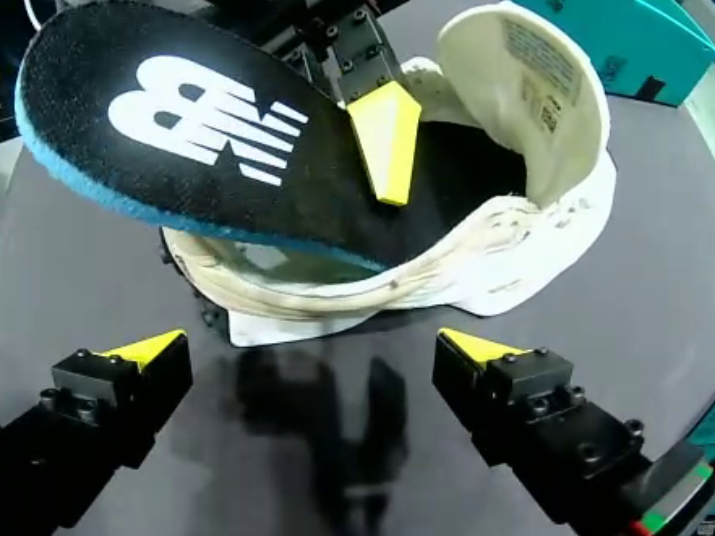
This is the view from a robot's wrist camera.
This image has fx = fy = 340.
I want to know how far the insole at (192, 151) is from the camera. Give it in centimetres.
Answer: about 5.6cm
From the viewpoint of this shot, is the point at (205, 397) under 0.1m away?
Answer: no
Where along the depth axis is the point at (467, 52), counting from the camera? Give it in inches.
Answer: about 4.3in
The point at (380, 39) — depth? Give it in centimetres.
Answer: about 10.7cm
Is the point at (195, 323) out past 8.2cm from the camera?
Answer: yes
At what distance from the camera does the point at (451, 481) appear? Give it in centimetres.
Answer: about 17.9cm
